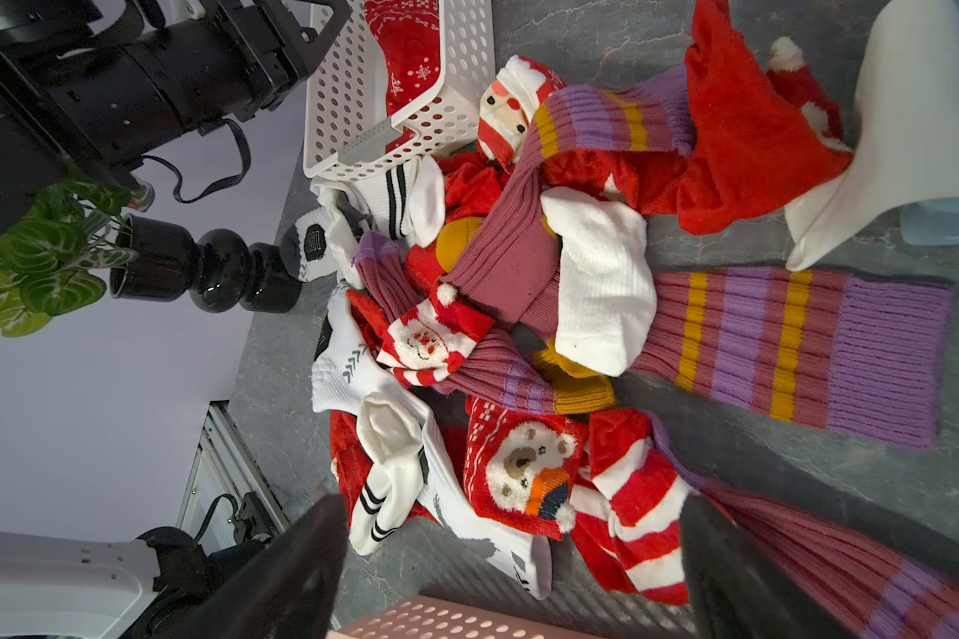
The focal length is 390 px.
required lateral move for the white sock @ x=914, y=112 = right
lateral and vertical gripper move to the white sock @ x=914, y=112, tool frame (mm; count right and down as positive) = (145, -82)
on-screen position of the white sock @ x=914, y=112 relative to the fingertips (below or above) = above
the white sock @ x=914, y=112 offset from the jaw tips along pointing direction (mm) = 92
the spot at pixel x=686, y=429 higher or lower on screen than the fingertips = higher
